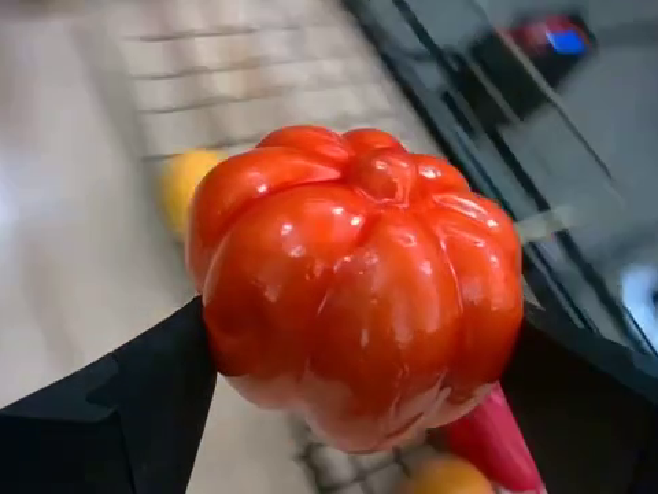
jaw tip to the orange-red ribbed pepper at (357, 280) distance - 33 mm
